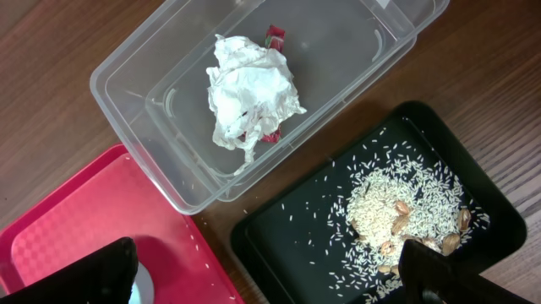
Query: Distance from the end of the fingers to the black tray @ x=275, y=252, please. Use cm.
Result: About 27 cm.
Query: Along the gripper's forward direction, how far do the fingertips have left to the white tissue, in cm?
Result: About 24 cm.
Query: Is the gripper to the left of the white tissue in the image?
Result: No.
